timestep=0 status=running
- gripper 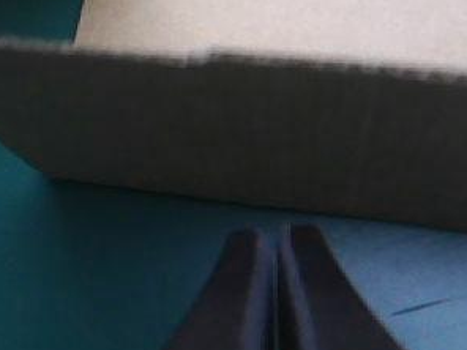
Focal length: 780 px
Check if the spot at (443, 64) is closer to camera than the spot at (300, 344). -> no
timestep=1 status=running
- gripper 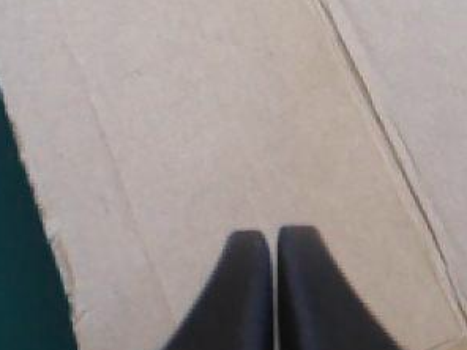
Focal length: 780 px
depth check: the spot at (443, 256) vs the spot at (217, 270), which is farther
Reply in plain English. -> Between the spot at (443, 256) and the spot at (217, 270), the one lying at greater depth is the spot at (443, 256).
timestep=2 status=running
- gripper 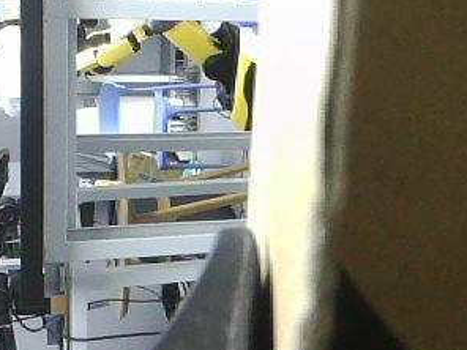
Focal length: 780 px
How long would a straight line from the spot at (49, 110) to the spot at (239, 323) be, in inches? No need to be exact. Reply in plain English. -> From the spot at (49, 110) to the spot at (239, 323) it is 70 inches.
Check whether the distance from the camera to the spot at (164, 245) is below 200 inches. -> yes
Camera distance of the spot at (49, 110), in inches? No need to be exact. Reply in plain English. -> In camera coordinates, the spot at (49, 110) has a depth of 71 inches.
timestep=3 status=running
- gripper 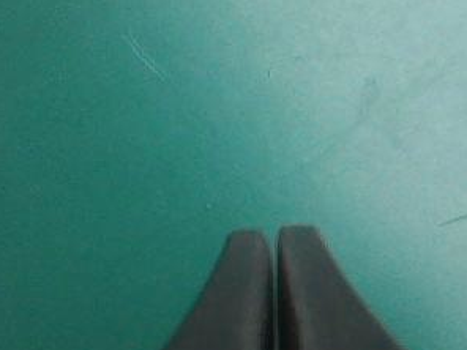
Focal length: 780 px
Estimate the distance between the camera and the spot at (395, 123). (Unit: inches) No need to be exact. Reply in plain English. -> From the lens, the spot at (395, 123) is about 8 inches away.
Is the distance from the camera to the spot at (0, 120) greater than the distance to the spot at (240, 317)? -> yes
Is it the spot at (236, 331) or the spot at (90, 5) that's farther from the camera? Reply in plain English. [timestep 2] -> Between the spot at (236, 331) and the spot at (90, 5), the greater distance from the camera belongs to the spot at (90, 5).
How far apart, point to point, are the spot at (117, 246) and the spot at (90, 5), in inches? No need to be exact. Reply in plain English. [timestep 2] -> Measured in 3D, the distance from the spot at (117, 246) to the spot at (90, 5) is 22 inches.
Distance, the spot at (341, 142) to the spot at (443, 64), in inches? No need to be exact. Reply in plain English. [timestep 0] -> The 3D distance between the spot at (341, 142) and the spot at (443, 64) comes to 3 inches.
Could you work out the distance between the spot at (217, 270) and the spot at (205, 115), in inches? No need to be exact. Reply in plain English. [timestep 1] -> Measured point to point, the spot at (217, 270) and the spot at (205, 115) are 5 inches apart.
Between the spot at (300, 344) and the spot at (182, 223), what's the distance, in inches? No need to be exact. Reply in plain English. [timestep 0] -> The 3D distance between the spot at (300, 344) and the spot at (182, 223) comes to 6 inches.
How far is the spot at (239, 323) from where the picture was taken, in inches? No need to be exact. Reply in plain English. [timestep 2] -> The camera sees the spot at (239, 323) at a depth of 4 inches.
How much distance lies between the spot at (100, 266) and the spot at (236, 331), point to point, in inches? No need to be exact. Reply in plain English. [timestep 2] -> The spot at (100, 266) and the spot at (236, 331) are 74 inches apart.
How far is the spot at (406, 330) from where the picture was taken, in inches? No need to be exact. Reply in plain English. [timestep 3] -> The spot at (406, 330) is at a depth of 8 inches.
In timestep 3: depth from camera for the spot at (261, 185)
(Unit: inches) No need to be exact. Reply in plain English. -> Looking through the camera, the spot at (261, 185) is about 8 inches away.
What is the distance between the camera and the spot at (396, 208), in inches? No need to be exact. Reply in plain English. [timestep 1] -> The distance between the lens and the spot at (396, 208) is 9 inches.
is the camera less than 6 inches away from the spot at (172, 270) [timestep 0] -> no
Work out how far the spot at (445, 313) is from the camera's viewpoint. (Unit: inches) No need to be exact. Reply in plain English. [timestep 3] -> The camera sees the spot at (445, 313) at a depth of 8 inches.
